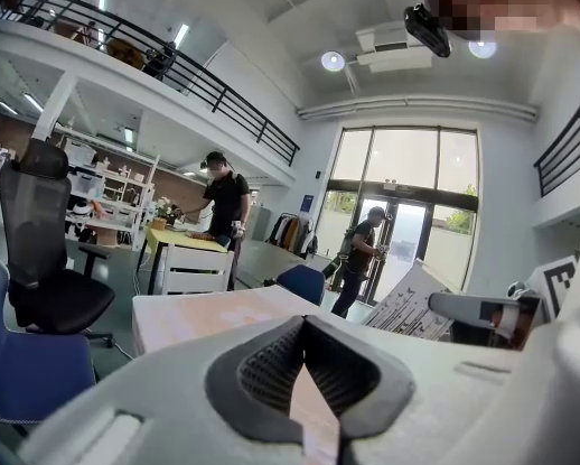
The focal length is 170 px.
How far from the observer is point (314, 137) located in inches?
188.38

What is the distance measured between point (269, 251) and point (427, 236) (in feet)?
10.870

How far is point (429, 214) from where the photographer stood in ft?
9.319

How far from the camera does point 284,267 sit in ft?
10.641

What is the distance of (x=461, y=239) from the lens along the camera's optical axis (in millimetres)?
2372

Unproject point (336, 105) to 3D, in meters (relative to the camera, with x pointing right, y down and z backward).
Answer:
(1.216, -3.495, -3.898)

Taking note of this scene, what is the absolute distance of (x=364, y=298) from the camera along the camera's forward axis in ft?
11.094

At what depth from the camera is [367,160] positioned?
3.862 metres

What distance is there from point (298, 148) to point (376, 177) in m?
2.638

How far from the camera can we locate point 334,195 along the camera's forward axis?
14.195ft

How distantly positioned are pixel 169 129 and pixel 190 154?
157.1 cm

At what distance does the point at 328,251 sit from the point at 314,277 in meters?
2.862

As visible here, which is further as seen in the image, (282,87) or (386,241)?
(282,87)

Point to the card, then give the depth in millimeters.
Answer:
(411,303), 175 millimeters

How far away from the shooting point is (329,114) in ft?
14.027

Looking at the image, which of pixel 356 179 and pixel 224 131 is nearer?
pixel 224 131

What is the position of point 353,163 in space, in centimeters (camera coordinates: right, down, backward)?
(167.2, -187.6, -414.6)

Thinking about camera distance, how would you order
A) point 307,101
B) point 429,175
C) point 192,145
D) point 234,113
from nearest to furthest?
point 429,175 → point 234,113 → point 192,145 → point 307,101
